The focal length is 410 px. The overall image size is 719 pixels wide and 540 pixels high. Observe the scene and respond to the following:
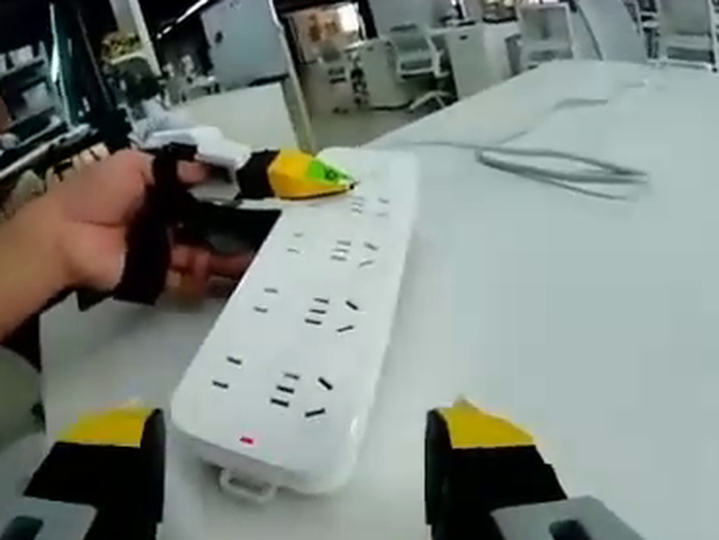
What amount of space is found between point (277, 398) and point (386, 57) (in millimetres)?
4344

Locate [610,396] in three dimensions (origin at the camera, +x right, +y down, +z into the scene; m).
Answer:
(0.113, 0.058, 0.151)

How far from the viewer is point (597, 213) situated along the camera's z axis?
0.904ft

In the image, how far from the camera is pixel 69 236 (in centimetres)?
19.4

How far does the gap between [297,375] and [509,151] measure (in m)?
0.364

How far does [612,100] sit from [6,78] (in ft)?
16.484

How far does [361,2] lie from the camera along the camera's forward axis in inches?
209.70

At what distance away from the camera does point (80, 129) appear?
1.920 feet

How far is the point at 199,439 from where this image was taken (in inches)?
5.14

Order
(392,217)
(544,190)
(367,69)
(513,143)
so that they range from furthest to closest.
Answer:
(367,69) > (513,143) > (544,190) > (392,217)

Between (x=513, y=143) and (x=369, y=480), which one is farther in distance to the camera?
(x=513, y=143)

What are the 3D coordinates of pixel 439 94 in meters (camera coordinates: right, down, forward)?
(0.847, -1.721, 3.804)

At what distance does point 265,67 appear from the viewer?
216.6cm

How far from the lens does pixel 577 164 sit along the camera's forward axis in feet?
1.165

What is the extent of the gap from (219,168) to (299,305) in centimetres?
12.3

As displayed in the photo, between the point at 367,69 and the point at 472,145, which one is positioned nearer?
the point at 472,145

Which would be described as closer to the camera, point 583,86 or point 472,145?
point 472,145

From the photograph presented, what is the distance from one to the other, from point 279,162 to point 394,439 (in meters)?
0.170

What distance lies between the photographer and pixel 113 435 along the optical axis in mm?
78

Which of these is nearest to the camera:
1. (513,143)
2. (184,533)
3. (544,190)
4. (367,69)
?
(184,533)

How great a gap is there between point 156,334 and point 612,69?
967 millimetres

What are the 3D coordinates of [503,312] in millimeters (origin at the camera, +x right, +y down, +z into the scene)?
(79, 24, 215)

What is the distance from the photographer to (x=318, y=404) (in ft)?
0.468
